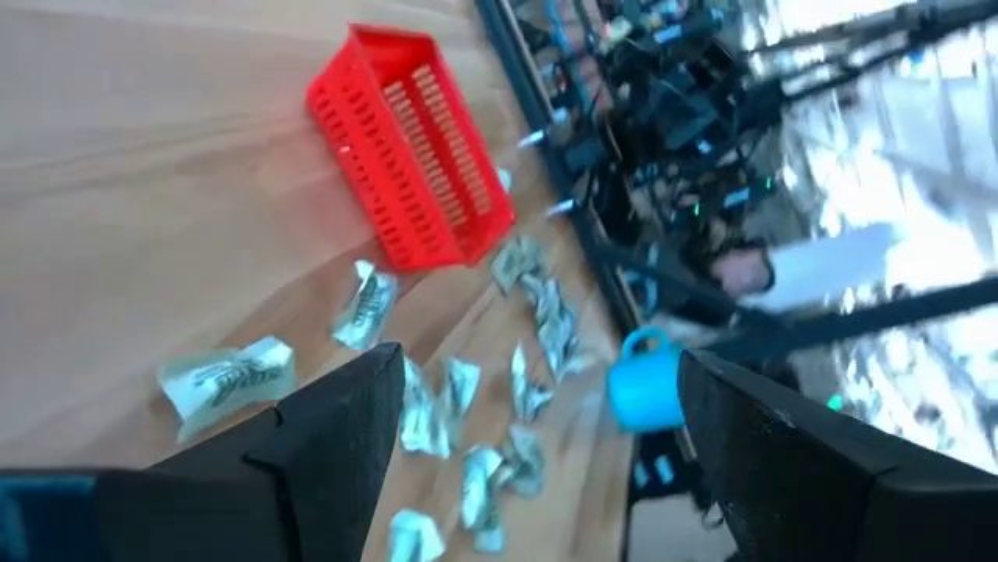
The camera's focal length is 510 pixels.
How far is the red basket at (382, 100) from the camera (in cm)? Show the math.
True size ~ 14.6 cm
Edge pixels: (349, 31), (466, 265)
Apparent size = sqrt((466 - 349)**2 + (265 - 31)**2) = 262 px
Depth = focal length * true size / apparent size = 510 * 14.6 / 262 = 28.4 cm
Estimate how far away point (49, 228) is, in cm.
17.3
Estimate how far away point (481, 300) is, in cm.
43.6
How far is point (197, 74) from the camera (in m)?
0.248
